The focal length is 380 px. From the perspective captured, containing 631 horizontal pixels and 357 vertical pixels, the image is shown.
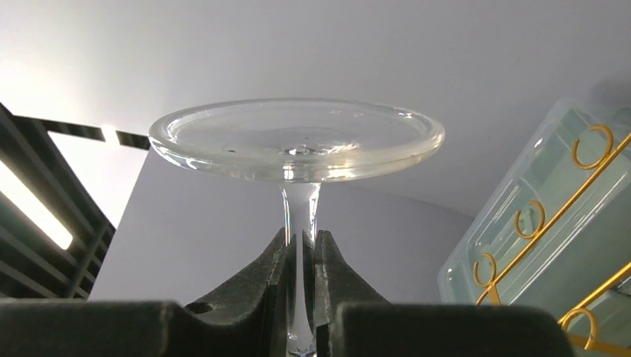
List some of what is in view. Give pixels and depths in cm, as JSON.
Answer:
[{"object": "stem", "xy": [300, 234], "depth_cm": 11.7}]

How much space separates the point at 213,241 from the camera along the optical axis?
2.699ft

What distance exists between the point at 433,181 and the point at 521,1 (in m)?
0.47

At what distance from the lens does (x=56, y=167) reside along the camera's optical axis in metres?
2.58

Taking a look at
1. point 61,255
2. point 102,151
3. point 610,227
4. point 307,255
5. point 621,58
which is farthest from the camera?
point 61,255

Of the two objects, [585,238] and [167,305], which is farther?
[585,238]

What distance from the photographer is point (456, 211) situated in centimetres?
97.1

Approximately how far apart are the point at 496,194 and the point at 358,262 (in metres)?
0.37

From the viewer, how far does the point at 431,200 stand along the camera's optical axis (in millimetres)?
949

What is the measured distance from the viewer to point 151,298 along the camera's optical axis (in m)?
0.76

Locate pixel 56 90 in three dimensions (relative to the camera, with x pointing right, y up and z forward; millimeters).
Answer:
(-527, 179, 778)

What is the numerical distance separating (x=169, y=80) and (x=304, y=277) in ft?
2.18

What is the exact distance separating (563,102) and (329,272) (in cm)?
55.5

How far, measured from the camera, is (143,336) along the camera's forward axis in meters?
0.03

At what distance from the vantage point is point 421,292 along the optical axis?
869mm

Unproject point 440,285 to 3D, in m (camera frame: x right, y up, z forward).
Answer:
(0.235, -0.202, 0.704)

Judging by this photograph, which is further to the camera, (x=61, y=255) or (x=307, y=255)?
(x=61, y=255)

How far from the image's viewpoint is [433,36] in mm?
515
